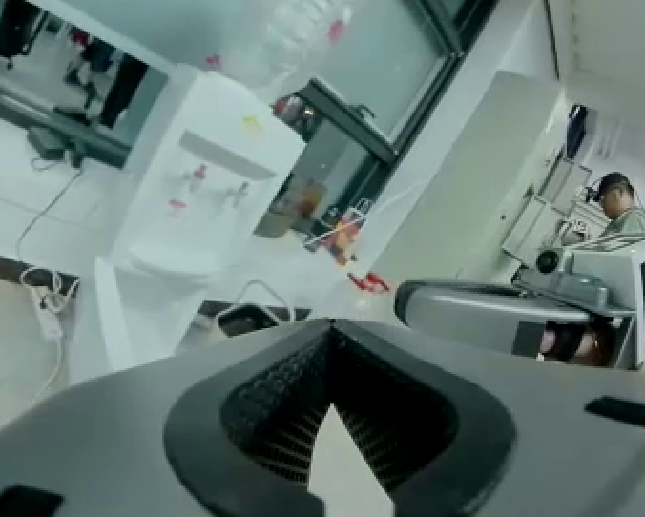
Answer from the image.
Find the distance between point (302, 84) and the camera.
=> 62.8 cm
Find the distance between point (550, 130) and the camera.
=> 124.4 cm
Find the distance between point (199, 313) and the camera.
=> 121.4 cm
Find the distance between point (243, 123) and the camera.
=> 52.3 cm
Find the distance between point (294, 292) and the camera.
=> 147.8 cm
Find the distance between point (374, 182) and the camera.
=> 178.1 cm
